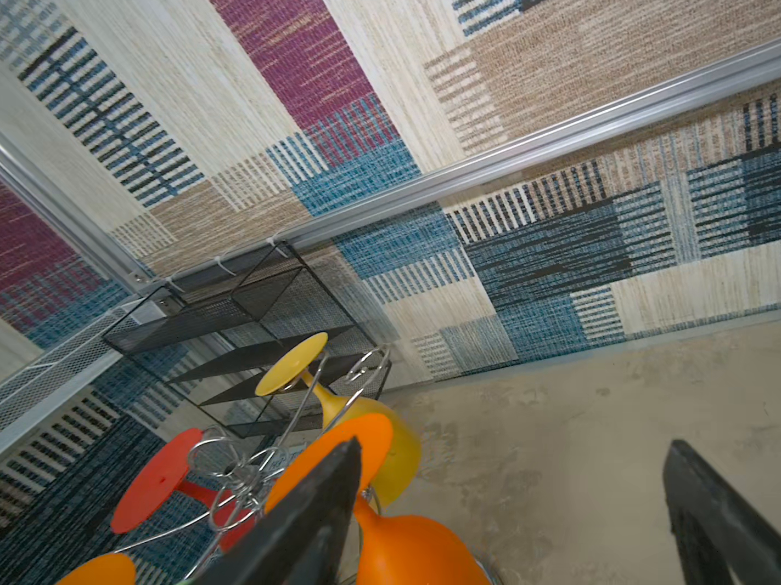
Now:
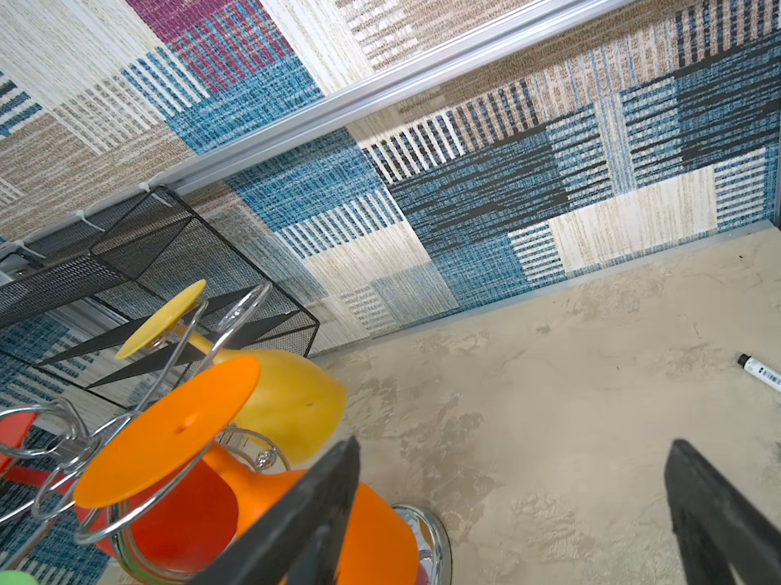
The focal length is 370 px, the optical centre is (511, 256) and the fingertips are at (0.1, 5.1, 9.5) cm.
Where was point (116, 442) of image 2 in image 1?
[283, 478]
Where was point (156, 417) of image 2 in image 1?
[310, 460]
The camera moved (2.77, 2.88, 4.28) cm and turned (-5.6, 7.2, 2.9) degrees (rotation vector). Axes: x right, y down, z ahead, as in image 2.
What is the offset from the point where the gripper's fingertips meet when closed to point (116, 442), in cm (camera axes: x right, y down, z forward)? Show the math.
Match in image 1: (283, 478)
Lens distortion: small
With the camera's turn undone = (283, 478) rotated by (5.6, -7.2, -2.9) degrees = (240, 460)
Shift in x = 240 - 116 = 124 px
Pixels from centre = 240 - 511 = -271 px
Depth = (focal length * move right - pixels from centre * move ahead) / shift = (370 * 2.77 - (-271) * 4.28) / 124 = (1024.9 - (-1159.88)) / 124 = 2184.78 / 124 = 17.6 cm
Right of the camera: about -18.9 cm
Down from the camera: about 8.3 cm
Offset = (right, down, depth) - fingertips = (-18.9, 8.3, 17.6) - (0.1, 5.1, 9.5) = (-19.0, 3.2, 8.1) cm
Between the fingers? no
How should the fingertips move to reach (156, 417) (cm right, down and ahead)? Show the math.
Match in image 1: (310, 460)
Lens distortion: small
With the camera's turn undone = (310, 460) rotated by (5.6, -7.2, -2.9) degrees = (268, 440)
Shift in x = 268 - 156 = 112 px
Pixels from centre = 268 - 511 = -243 px
Depth = (focal length * move right - pixels from centre * move ahead) / shift = (370 * 2.77 - (-243) * 4.28) / 112 = (1024.9 - (-1040.04)) / 112 = 2064.94 / 112 = 18.4 cm
Right of the camera: about -17.7 cm
Down from the camera: about 7.5 cm
Offset = (right, down, depth) - fingertips = (-17.7, 7.5, 18.4) - (0.1, 5.1, 9.5) = (-17.8, 2.4, 8.9) cm
Between the fingers? no
